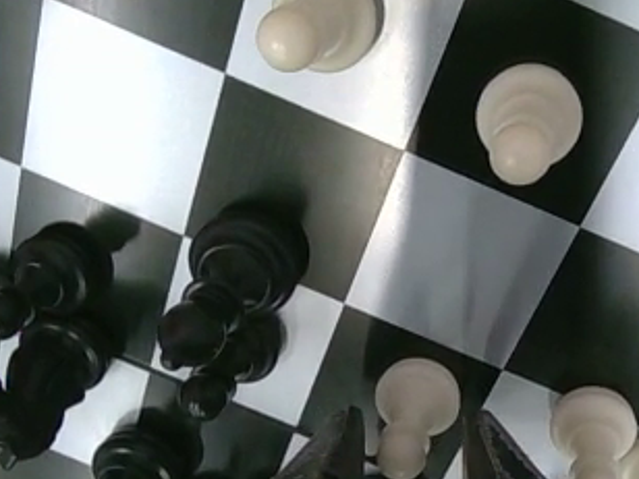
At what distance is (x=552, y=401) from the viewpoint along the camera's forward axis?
0.479 ft

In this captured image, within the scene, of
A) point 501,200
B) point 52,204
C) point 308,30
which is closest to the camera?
point 308,30

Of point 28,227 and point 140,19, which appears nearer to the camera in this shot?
point 140,19

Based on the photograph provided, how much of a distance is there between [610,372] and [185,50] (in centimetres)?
9.1

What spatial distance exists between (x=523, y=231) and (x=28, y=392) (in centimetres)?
9.3

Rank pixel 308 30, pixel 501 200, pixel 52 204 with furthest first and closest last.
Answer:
1. pixel 52 204
2. pixel 501 200
3. pixel 308 30

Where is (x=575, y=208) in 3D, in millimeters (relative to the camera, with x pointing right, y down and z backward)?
(42, -5, -130)

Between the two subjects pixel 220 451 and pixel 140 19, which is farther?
pixel 220 451

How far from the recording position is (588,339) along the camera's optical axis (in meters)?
0.139

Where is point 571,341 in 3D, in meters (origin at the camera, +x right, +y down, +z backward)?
(0.045, 0.018, -0.140)

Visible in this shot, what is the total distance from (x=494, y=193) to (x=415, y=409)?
0.136 ft

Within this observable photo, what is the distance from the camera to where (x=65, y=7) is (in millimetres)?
141

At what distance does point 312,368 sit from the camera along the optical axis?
0.515ft

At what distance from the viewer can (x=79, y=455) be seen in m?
0.184

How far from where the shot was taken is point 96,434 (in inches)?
7.07

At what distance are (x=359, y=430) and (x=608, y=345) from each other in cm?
4.7

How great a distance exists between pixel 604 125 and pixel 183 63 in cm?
6.8

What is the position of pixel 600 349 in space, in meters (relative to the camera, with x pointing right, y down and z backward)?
(0.050, 0.019, -0.139)

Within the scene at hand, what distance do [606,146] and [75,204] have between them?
3.72 inches

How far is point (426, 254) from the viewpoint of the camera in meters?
0.141

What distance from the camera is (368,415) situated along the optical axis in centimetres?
15.8

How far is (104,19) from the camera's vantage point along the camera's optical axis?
14.0 cm

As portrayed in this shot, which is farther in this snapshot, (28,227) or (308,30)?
(28,227)
